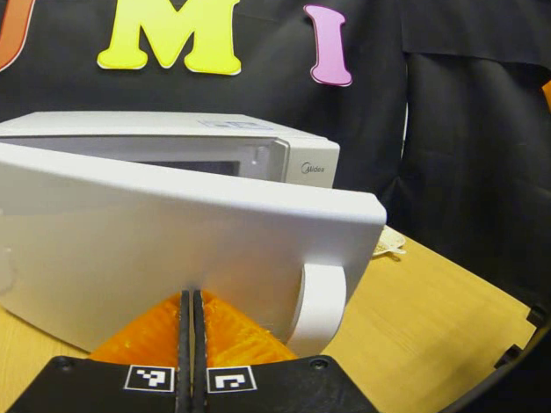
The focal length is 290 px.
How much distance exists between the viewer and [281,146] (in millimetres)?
280

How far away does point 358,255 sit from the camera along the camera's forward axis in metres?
0.146

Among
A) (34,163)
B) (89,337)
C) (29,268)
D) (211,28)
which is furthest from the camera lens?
(211,28)

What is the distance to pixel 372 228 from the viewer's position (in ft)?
0.454

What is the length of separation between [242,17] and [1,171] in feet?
2.309

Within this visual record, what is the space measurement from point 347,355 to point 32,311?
353mm

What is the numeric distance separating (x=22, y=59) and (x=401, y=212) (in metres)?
1.252

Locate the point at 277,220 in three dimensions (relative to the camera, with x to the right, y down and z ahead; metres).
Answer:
(0.001, 0.008, 0.132)

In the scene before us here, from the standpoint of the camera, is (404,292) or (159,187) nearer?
(159,187)

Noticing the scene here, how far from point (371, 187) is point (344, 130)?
266mm

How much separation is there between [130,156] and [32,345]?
267mm

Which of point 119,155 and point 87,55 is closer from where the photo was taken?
point 119,155

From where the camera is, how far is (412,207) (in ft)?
3.128

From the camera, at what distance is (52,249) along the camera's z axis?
0.445 ft

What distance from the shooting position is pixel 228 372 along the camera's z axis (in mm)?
75

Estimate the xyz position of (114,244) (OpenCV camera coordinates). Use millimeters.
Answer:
(-85, 26, 134)

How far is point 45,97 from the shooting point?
389mm

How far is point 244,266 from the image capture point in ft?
0.470

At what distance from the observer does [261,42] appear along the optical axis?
0.620 metres

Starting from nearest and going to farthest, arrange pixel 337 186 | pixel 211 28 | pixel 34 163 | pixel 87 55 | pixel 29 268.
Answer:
pixel 34 163, pixel 29 268, pixel 87 55, pixel 211 28, pixel 337 186

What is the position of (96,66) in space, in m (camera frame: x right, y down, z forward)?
(-0.365, -0.336, 0.433)

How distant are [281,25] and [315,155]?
1.955ft
